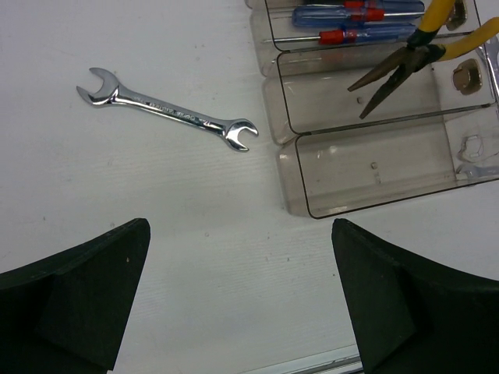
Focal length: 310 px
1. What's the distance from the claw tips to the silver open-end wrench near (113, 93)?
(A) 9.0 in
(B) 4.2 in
(A)
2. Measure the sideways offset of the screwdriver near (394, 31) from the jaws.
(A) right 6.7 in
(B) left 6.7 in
(A)
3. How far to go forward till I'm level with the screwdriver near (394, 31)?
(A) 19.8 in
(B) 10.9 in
(B)
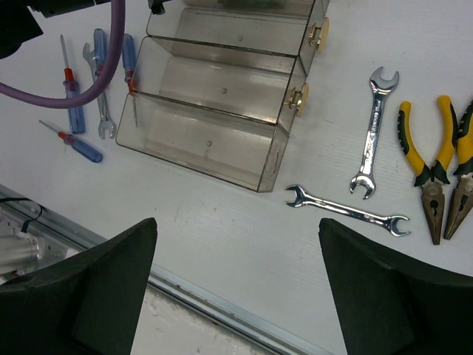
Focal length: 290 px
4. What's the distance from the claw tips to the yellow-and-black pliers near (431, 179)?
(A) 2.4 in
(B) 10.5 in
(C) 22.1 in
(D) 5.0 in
(B)
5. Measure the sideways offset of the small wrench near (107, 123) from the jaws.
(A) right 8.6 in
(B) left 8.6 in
(B)
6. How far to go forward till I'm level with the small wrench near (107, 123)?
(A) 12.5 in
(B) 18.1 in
(A)
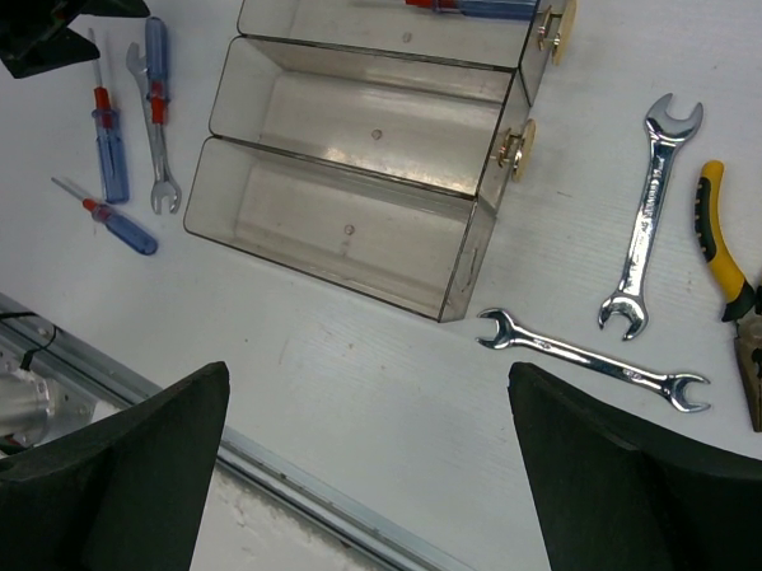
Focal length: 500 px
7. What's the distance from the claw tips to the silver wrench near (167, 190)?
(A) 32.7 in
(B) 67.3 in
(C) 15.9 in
(C)
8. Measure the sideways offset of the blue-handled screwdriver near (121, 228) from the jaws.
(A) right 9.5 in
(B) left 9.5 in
(B)
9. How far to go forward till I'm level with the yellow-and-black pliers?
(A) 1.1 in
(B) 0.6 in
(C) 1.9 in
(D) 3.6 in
(D)
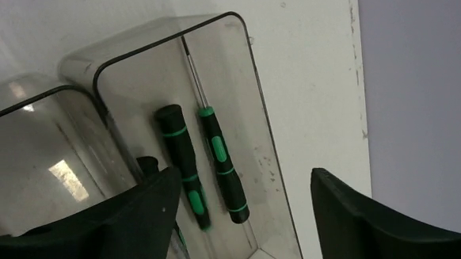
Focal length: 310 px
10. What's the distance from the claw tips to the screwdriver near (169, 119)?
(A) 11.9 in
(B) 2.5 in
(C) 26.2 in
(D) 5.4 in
(B)
